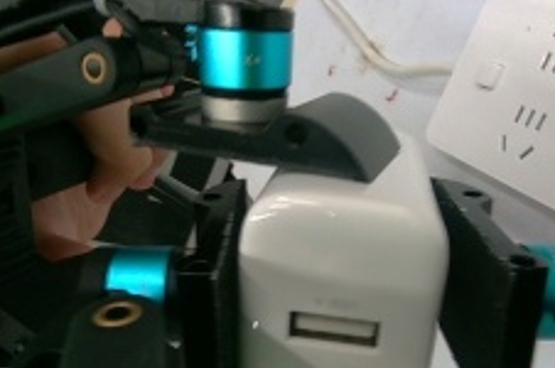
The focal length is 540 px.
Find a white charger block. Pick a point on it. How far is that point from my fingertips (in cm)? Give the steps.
Where the fingertips would meet: at (323, 221), depth ≈ 11.2 cm
White charger block: at (381, 285), depth ≈ 9.4 cm
Ahead = object depth − fingertip depth = 9.4 − 11.2 = -1.8 cm
Right of the fingertips ≈ 0.9 cm
Down from the fingertips ≈ 1.0 cm
Distance = √(ahead² + right² + down²) = √((-1.8)² + 0.9² + 1.0²) = 2.2 cm
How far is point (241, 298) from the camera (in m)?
0.096
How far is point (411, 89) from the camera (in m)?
0.354
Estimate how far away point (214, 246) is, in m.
0.102
